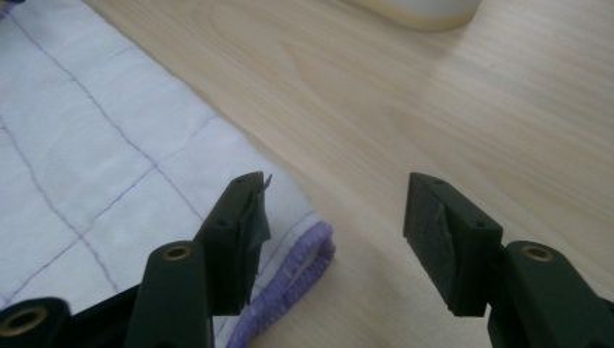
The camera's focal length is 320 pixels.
The camera's distance to the spot at pixel (501, 83) comes out to 0.180 m.
From the lens, the spot at pixel (36, 147) is about 0.169 m away.
Depth comparison of the spot at pixel (501, 302) and the spot at pixel (335, 31): the farther is the spot at pixel (335, 31).
Between the spot at pixel (31, 268) and the spot at pixel (413, 36), the one more in the foreground is the spot at pixel (31, 268).
